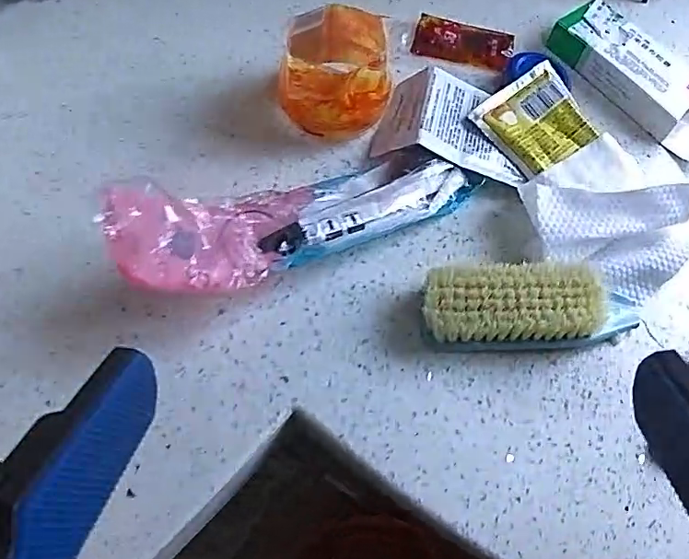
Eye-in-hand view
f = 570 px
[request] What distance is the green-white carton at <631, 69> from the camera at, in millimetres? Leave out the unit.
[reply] 315
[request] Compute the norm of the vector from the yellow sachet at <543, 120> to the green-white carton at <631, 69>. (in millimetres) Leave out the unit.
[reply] 86
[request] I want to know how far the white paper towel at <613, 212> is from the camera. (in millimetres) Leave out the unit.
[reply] 272
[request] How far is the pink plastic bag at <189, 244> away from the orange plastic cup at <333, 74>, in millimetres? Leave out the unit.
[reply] 113
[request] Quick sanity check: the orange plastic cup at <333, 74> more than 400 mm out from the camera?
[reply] no
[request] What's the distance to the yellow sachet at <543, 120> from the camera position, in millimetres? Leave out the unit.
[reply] 300
